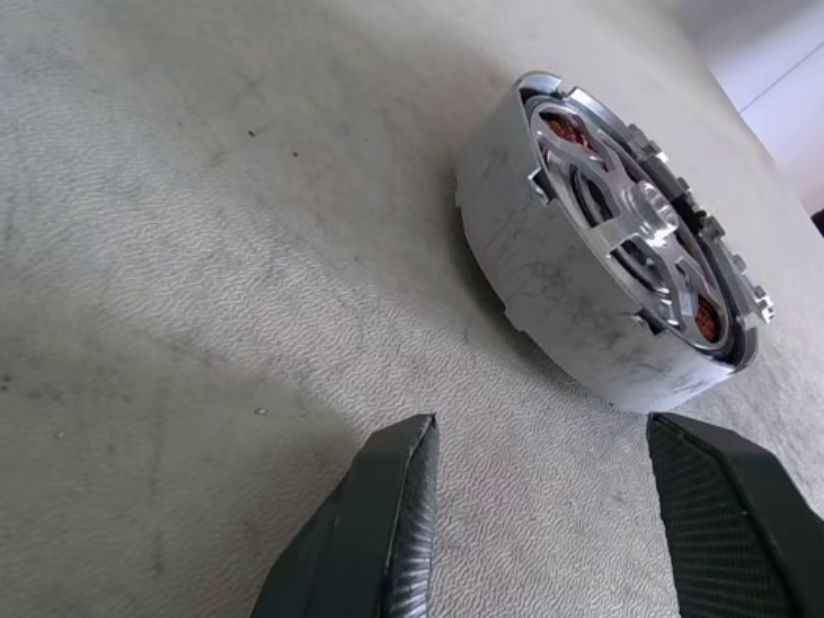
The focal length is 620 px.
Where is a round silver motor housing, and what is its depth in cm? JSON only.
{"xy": [597, 250], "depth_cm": 13.6}
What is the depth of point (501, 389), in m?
0.148
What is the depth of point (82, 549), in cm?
7.7
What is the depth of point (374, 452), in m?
0.090
